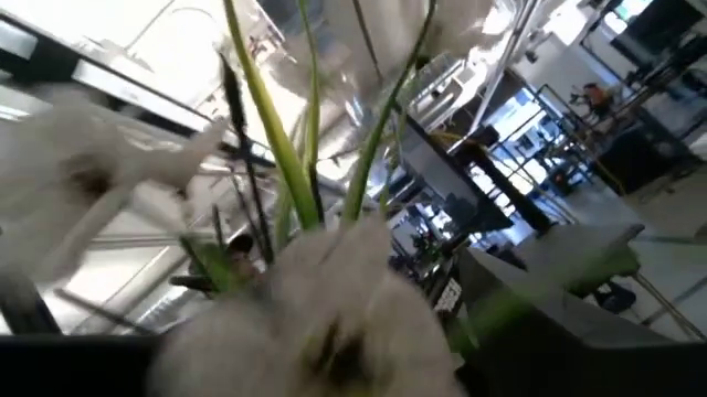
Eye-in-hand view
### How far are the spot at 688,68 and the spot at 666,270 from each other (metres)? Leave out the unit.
2.6

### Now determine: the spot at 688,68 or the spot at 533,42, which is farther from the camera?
spot at 533,42

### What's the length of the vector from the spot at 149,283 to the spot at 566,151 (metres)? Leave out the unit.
5.7

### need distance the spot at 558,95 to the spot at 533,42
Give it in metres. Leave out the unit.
0.8

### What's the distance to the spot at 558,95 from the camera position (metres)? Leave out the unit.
4.6

